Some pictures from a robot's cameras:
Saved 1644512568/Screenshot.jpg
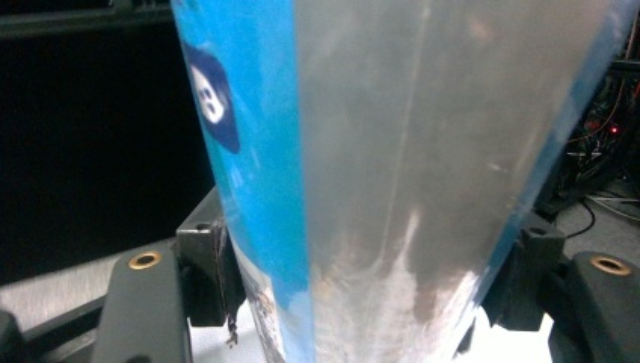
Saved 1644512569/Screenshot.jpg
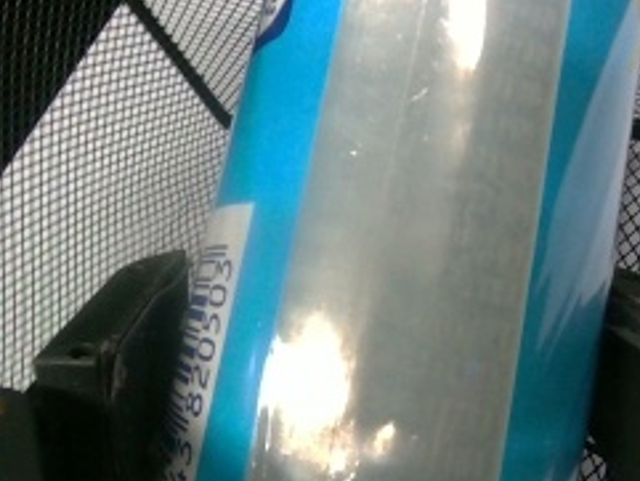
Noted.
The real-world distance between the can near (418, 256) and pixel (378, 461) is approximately 2 cm.
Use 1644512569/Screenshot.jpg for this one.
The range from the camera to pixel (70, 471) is 7 cm.
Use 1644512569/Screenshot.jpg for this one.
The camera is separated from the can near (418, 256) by 7 cm.
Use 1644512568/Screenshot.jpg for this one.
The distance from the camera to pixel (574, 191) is 150 cm.
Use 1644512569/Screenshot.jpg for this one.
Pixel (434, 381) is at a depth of 6 cm.
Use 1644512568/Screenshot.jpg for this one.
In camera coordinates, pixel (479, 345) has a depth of 37 cm.
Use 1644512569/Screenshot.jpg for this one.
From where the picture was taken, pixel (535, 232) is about 7 cm away.
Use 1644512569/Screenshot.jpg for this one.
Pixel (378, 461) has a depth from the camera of 6 cm.
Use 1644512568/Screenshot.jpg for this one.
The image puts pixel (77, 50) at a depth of 79 cm.
